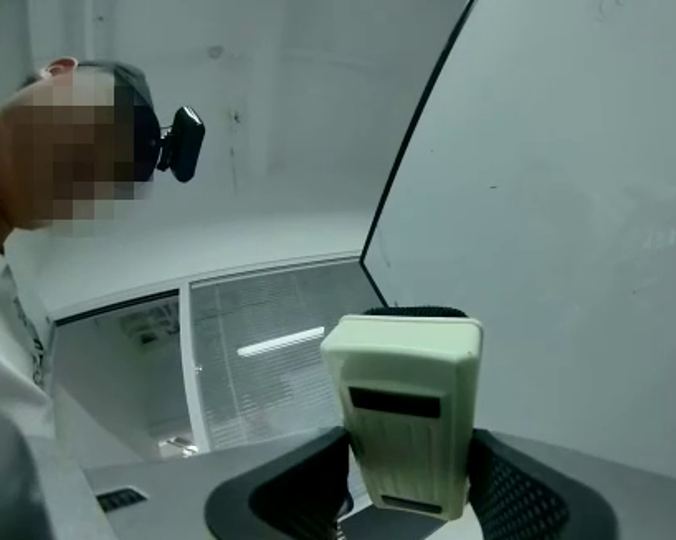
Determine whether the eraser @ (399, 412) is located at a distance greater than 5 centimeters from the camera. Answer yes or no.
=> yes
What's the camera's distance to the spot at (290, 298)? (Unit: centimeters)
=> Estimated at 149.6 centimeters.
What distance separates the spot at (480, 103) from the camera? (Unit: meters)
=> I'd say 0.345 meters.
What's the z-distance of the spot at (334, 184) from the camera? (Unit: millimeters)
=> Depth: 2480 millimeters.
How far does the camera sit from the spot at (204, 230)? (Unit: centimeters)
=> 178.2 centimeters from the camera.
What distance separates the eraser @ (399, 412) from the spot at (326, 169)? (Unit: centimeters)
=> roughly 276.6 centimeters
